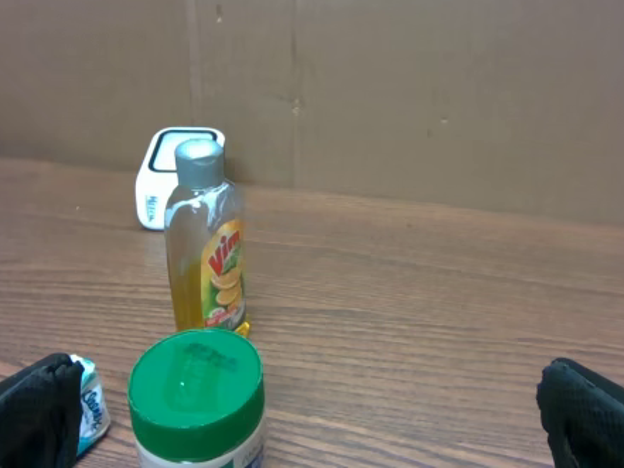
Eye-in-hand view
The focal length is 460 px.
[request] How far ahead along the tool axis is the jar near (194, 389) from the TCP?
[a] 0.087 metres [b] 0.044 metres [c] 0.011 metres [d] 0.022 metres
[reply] a
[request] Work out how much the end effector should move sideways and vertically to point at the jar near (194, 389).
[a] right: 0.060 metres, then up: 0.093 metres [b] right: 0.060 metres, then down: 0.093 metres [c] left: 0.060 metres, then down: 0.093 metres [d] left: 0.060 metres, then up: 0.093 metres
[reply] c
